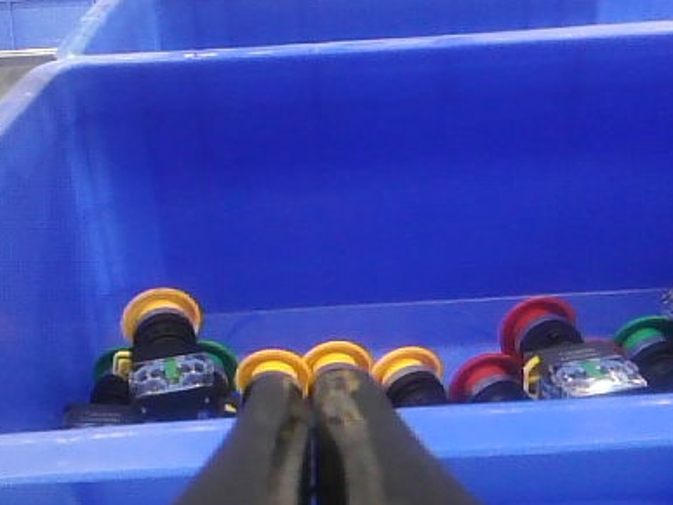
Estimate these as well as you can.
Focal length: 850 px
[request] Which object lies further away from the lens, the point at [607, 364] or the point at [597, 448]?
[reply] point at [607, 364]
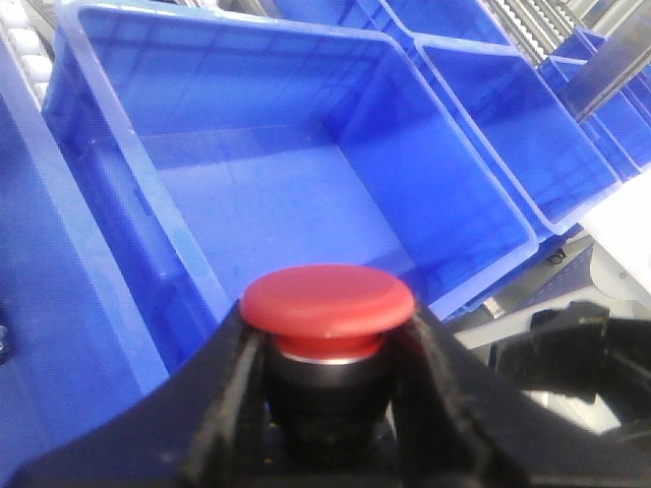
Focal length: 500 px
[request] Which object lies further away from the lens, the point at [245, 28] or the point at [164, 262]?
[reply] point at [245, 28]
